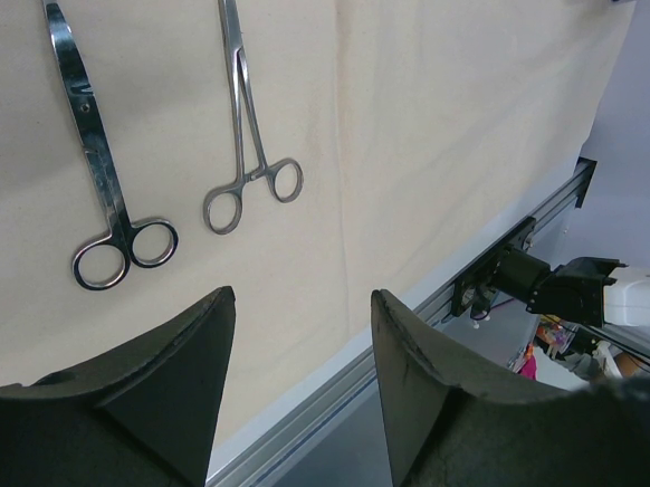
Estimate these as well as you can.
The spot at pixel (x=599, y=324) has a depth from the camera of 20 inches.
Relative to the spot at pixel (x=48, y=313), the spot at pixel (x=385, y=267) is further back by 8 inches.
Comparing how far the spot at pixel (x=349, y=246) and the spot at pixel (x=101, y=215) are from the camera, the nearer is the spot at pixel (x=101, y=215).
The spot at pixel (x=410, y=83) lies at roughly 12 inches from the camera.
The spot at pixel (x=614, y=77) has a depth from the camera of 27 inches.
In the real scene, the spot at pixel (x=599, y=324) and the spot at pixel (x=385, y=267) are separated by 11 inches, point to point.
